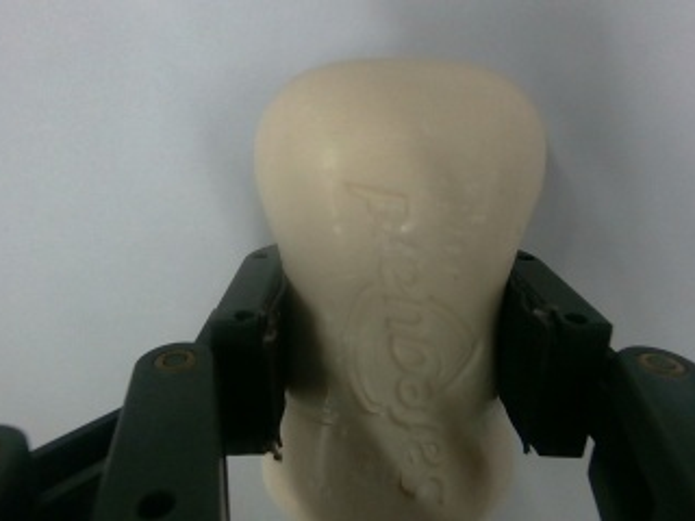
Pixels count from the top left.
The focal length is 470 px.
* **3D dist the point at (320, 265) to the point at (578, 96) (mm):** 83
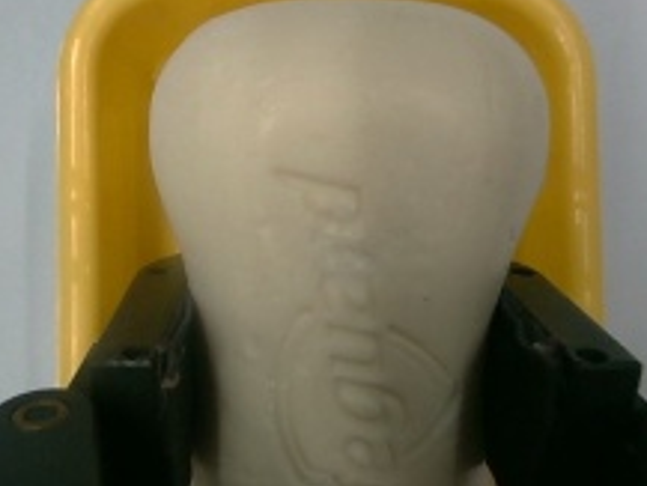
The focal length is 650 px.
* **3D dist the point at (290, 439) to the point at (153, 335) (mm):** 19
